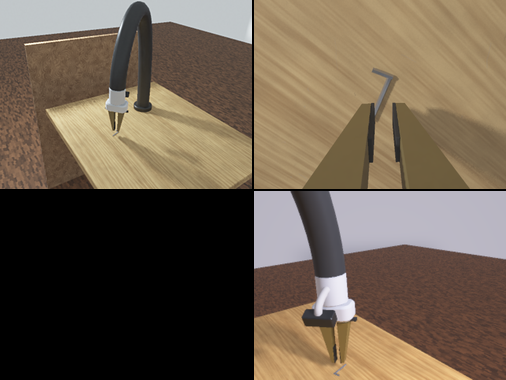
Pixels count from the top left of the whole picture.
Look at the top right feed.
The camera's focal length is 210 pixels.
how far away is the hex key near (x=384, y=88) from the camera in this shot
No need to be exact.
The z-distance from the camera to the hex key near (x=384, y=88) is 15 centimetres.
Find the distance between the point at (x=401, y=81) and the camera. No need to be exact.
From the lens, the point at (x=401, y=81) is about 15 centimetres away.
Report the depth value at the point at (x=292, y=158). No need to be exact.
The point at (x=292, y=158) is at a depth of 18 centimetres.
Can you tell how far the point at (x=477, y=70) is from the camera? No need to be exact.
The depth of the point at (x=477, y=70) is 14 centimetres.
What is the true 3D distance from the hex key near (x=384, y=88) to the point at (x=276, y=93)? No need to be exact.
The point at (x=276, y=93) lies at a distance from the hex key near (x=384, y=88) of about 8 centimetres.
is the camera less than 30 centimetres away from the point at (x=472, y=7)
yes
